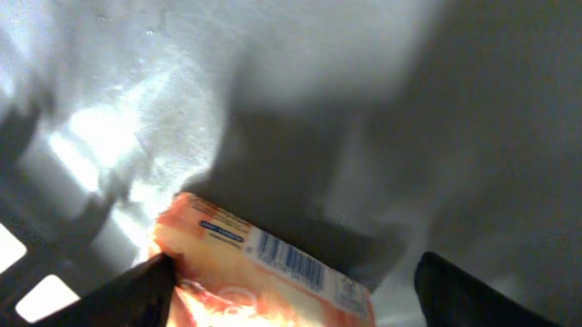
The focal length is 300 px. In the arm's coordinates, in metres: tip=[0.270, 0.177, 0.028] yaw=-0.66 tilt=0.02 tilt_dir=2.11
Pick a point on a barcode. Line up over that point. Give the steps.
Barcode: at (277, 253)
Where the gripper would land: (290, 268)
Error right in the picture ≈ -0.004 m
Error up in the picture ≈ 0.006 m
Picture right, in the arm's axes = (cos(yaw), sin(yaw)) = (cos(-0.66), sin(-0.66)) = (0.790, -0.613)
Picture up, in the arm's axes = (-sin(yaw), cos(yaw)) = (0.613, 0.790)
Move = error right · picture right + error up · picture up = -0.004 · (0.790, -0.613) + 0.006 · (0.613, 0.790) = (0.001, 0.007) m
New position = tip + move = (0.270, 0.177) + (0.001, 0.007) = (0.271, 0.184) m
Length of the move = √(0.001² + 0.007²) = 0.007 m
Lined up to begin with (within 0.02 m)? 0.007 < 0.02, so yes
